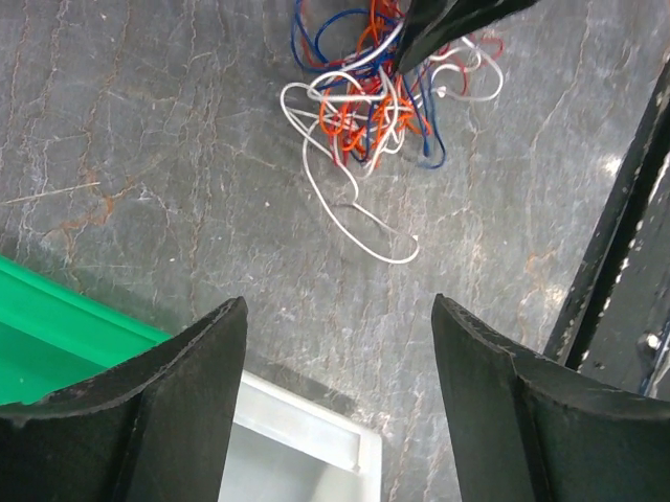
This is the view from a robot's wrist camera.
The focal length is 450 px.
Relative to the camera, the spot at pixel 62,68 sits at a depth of 24.5 centimeters.
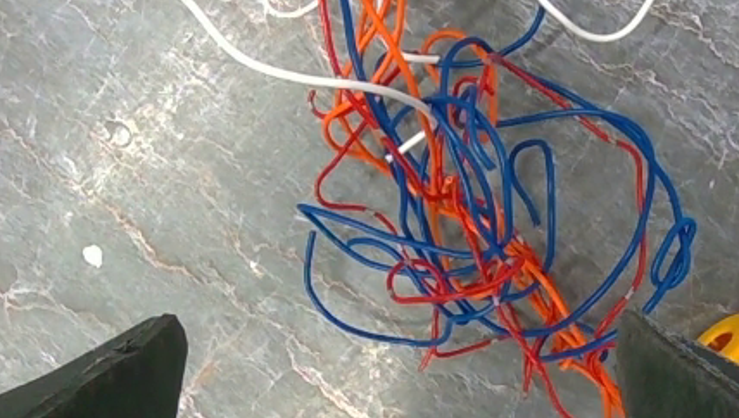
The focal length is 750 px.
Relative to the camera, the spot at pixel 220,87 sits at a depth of 23.7 centimeters.
